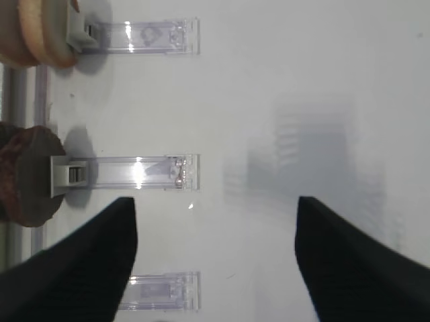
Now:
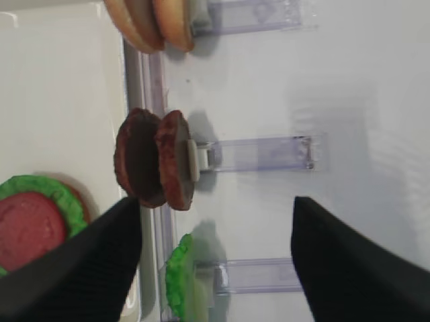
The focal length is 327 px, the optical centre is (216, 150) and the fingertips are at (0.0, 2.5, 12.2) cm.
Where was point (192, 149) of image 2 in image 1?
[50, 166]
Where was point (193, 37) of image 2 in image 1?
[76, 54]
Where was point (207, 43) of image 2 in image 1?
[93, 61]
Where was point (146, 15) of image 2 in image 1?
[11, 33]
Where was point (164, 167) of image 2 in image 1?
[2, 183]
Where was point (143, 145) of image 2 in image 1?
out of view
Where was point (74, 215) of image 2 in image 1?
out of view
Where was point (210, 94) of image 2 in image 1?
[92, 110]
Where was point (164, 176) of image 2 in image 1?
[3, 192]
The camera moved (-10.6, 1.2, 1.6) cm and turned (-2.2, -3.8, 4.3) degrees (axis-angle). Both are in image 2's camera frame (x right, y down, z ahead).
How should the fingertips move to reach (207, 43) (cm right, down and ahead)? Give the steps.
In image 1: (93, 61)
Lens distortion: small
Corrected for the turn = (93, 61) rotated by (2.2, 3.8, -4.3) degrees = (109, 58)
Shift in x = 109 - 207 = -98 px
Pixels from centre = 109 - 216 = -107 px
Depth = (focal length * move right - pixels from centre * move ahead) / shift = (327 * (-10.6) - (-107) * 1.6) / (-98) = (-3466.2 - (-171.2)) / (-98) = -3295 / (-98) = 33.6 cm
Right of the camera = (x - centre x) * depth / focal length = (207 - 216) * 33.6 / 327 = -0.9 cm
Down from the camera = (y - centre y) * depth / focal length = (43 - 150) * 33.6 / 327 = -11.0 cm
From the fingertips = (right, down, depth) - fingertips = (-0.9, -11.0, 33.6) - (0.0, 2.5, 12.2) = (-0.9, -13.5, 21.4) cm
Would the fingertips close on that exact spot? no
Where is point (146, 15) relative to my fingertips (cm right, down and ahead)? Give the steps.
In image 1: (11, 33)
Lens distortion: small
Corrected for the turn = (11, 33) rotated by (2.2, 3.8, -4.3) degrees = (29, 38)
Shift in x = 29 - 146 = -117 px
Pixels from centre = 29 - 216 = -187 px
Depth = (focal length * move right - pixels from centre * move ahead) / shift = (327 * (-10.6) - (-187) * 1.6) / (-117) = (-3466.2 - (-299.2)) / (-117) = -3167 / (-117) = 27.1 cm
Right of the camera = (x - centre x) * depth / focal length = (146 - 216) * 27.1 / 327 = -5.8 cm
Down from the camera = (y - centre y) * depth / focal length = (15 - 150) * 27.1 / 327 = -11.2 cm
From the fingertips = (right, down, depth) - fingertips = (-5.8, -11.2, 27.1) - (0.0, 2.5, 12.2) = (-5.8, -13.7, 14.9) cm
Would the fingertips close on that exact spot? no
